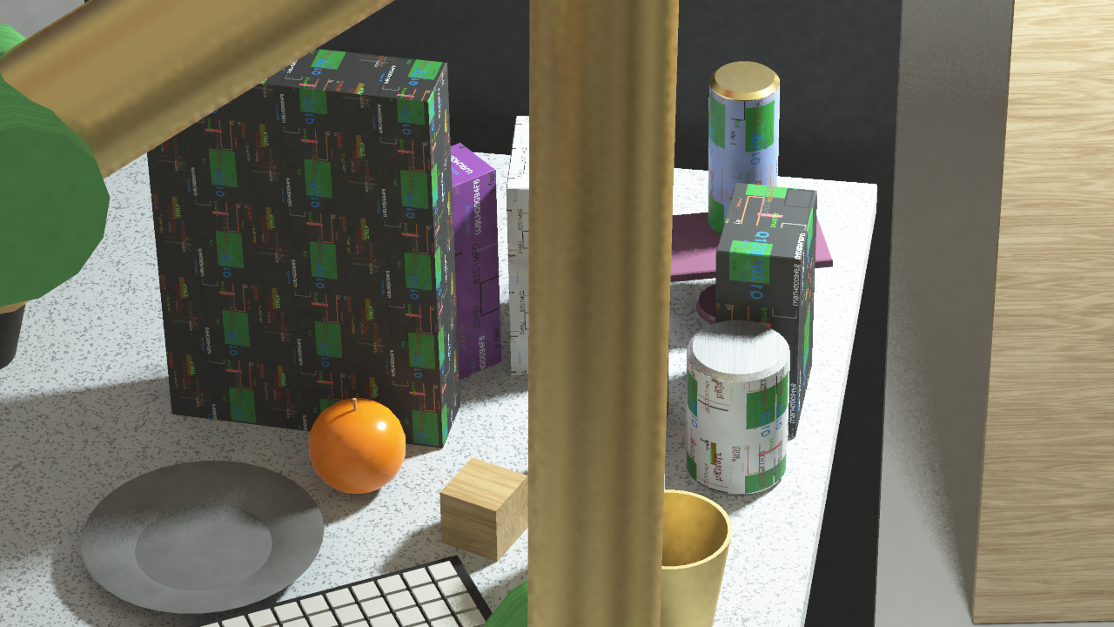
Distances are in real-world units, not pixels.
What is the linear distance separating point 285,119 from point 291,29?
688mm

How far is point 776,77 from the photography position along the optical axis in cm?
273.8

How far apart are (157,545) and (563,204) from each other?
27.33 inches

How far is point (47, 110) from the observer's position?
185.5cm

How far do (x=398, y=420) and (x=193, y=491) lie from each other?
15.7 centimetres

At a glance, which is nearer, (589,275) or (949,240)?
(589,275)

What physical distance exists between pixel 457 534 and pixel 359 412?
117 mm

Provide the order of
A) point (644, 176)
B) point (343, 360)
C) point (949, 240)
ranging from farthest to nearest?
1. point (949, 240)
2. point (343, 360)
3. point (644, 176)

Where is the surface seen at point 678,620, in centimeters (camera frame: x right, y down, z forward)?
(8.3, 20.9, 248.1)

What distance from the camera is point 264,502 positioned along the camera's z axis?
2635mm

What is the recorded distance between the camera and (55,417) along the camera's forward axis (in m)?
2.737

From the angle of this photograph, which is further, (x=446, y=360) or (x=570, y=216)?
(x=446, y=360)

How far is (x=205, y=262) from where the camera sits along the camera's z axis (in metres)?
2.646

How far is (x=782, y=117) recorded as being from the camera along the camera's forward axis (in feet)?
9.885

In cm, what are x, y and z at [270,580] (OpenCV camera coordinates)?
(-20.2, 18.8, 255.8)

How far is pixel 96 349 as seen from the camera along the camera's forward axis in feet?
9.208

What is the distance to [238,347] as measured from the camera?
2.685 meters
